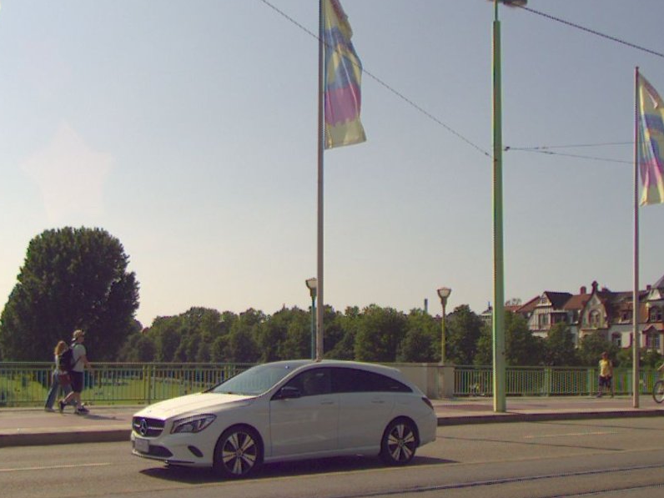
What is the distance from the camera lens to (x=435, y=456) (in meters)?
12.0

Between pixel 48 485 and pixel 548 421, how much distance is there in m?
13.4

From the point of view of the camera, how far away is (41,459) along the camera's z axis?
10.8 m

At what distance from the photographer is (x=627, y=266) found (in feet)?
86.8

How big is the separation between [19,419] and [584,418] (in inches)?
519

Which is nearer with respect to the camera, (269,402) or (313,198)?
(269,402)

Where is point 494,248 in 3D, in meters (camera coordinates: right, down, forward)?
(4.20, 0.02, 22.75)

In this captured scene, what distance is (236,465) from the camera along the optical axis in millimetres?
10425

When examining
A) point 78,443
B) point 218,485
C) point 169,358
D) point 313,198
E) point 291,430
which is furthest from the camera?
point 169,358

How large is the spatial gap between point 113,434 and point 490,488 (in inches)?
332

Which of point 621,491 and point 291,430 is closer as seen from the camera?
point 621,491

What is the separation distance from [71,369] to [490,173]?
12.2m

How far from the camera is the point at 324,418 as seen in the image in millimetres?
10827

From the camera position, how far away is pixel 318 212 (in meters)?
19.0

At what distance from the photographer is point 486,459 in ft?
35.2

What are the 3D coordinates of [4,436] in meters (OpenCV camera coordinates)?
(-5.67, 3.11, 13.42)

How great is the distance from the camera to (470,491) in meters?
8.33

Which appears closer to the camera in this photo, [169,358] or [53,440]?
[53,440]

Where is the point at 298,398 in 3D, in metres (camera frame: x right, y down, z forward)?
(-0.45, 1.87, 10.65)

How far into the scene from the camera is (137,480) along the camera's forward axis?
9003mm

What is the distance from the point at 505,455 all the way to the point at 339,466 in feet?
7.26

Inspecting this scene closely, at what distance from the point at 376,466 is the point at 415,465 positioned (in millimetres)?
555

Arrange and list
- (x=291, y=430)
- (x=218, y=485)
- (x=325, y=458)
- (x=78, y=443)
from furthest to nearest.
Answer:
(x=78, y=443), (x=325, y=458), (x=291, y=430), (x=218, y=485)
